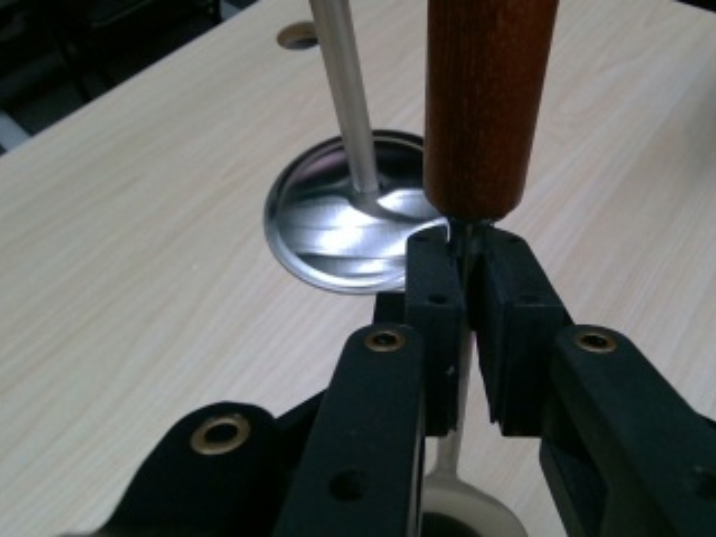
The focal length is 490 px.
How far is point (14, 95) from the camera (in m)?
1.500
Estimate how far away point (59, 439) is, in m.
0.261
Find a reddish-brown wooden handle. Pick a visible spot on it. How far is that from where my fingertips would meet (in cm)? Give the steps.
Where the fingertips would meet: pixel (473, 277), depth ≈ 11.2 cm
Reddish-brown wooden handle: pixel (491, 34), depth ≈ 7.1 cm
Forward = object depth - fingertip depth = 7.1 - 11.2 = -4.1 cm
Right of the fingertips ≈ -0.1 cm
Down from the fingertips ≈ -3.6 cm
Total distance = sqrt(forward^2 + right^2 + down^2) = sqrt((-4.1)^2 + (-0.1)^2 + (-3.6)^2) = 5.5 cm
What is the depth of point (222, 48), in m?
0.460
